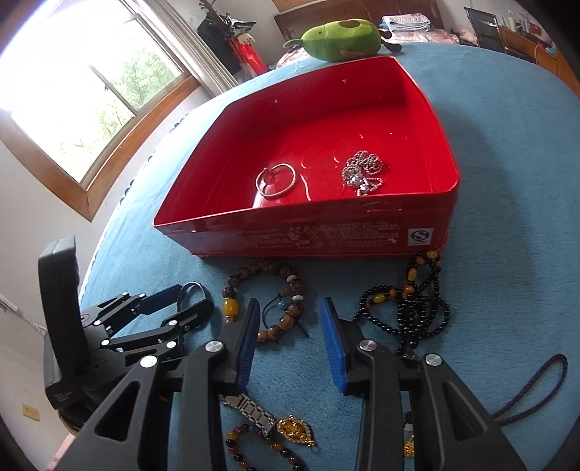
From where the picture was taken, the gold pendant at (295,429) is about 0.11 m away.
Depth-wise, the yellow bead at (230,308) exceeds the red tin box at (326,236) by 0.04 m.
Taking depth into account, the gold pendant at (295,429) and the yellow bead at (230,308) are 0.11 m apart.
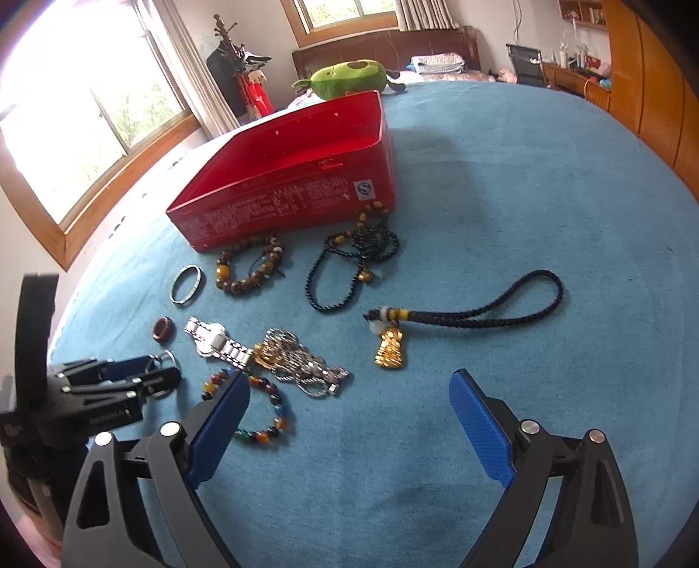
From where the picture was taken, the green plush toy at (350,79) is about 0.45 m away.
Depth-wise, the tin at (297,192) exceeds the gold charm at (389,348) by 0.06 m.
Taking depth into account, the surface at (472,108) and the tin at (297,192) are 0.38 m apart.
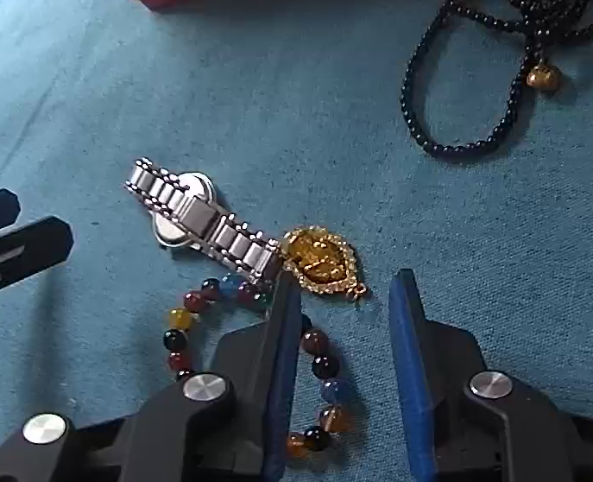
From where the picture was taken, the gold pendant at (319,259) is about 0.16 m away.
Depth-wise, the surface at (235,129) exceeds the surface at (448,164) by 0.05 m.
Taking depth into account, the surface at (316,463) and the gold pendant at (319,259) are 0.06 m apart.
